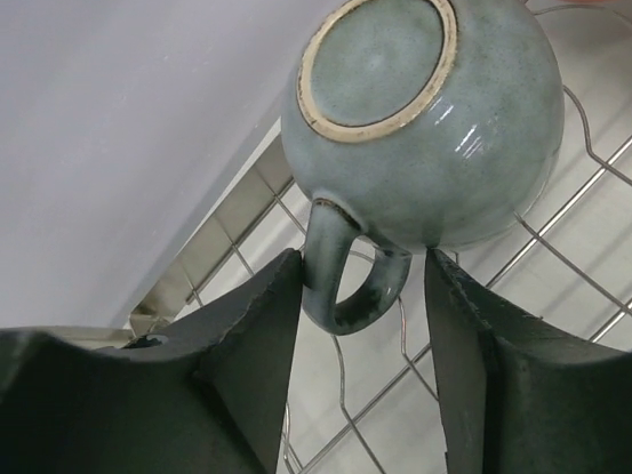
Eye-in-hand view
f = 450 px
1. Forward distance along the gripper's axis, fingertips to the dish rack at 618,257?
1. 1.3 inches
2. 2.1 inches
1
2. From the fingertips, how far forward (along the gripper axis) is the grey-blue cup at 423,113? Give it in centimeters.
1.0 centimeters
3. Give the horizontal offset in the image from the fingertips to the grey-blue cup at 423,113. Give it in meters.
0.014 meters to the right
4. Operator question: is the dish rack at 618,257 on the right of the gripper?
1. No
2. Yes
2
